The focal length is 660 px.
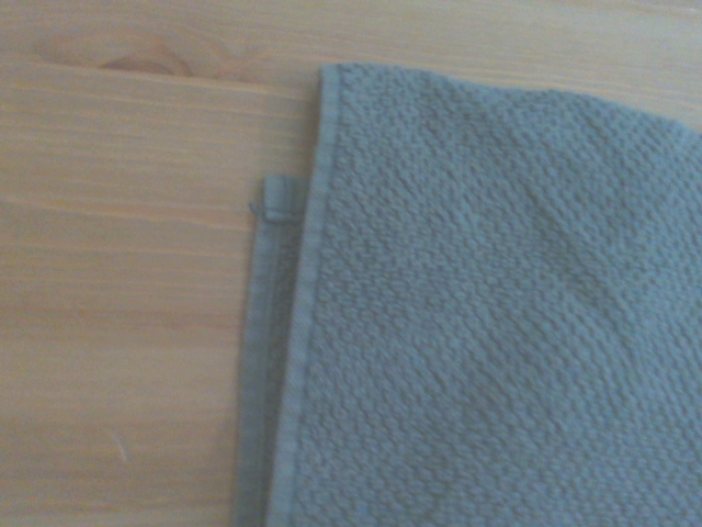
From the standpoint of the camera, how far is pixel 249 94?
24.4 cm

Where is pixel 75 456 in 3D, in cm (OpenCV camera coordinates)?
(-8.3, 5.7, 20.5)

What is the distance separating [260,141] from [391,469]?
12.3cm

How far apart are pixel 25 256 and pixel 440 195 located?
138 mm

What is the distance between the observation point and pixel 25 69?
8.91 inches

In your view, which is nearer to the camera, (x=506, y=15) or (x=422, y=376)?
(x=422, y=376)

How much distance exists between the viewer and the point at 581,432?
0.218 m

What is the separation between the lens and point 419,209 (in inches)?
8.99

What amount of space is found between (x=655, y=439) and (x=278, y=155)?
0.532 feet

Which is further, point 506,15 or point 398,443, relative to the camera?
point 506,15

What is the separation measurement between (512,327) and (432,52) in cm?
11.6

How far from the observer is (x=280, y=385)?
218mm

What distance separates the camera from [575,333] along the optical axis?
22.5 cm

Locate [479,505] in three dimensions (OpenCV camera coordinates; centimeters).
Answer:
(4.1, 7.2, 20.6)

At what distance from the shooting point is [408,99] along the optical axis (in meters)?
0.241

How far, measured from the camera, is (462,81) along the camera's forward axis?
247 mm

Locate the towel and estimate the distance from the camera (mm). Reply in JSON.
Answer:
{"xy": [472, 318], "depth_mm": 223}
